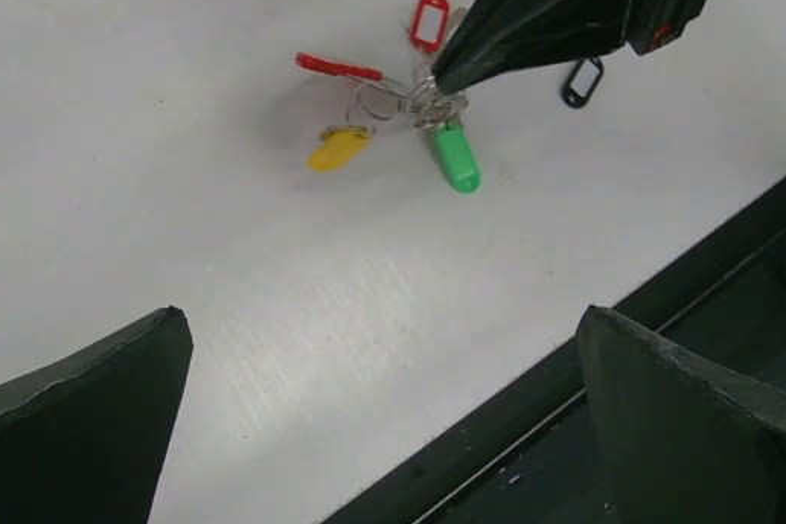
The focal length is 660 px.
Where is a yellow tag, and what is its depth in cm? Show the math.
Position in the image: (346, 139)
Opposite edges: (312, 169), (360, 126)
Span in pixels = sqrt((360 - 312)^2 + (169 - 126)^2) = 64 px
Physical span ≈ 4.0 cm
Depth = focal length * physical span / span in pixels = 660 * 4.0 / 64 = 41.2 cm
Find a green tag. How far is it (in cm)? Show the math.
Position in the image: (459, 162)
Opposite edges: (444, 126), (471, 192)
Span in pixels = sqrt((471 - 444)^2 + (192 - 126)^2) = 71 px
Physical span ≈ 4.5 cm
Depth = focal length * physical span / span in pixels = 660 * 4.5 / 71 = 41.8 cm
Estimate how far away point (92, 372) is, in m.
0.103
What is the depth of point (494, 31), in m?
0.265
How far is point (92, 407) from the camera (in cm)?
10.1
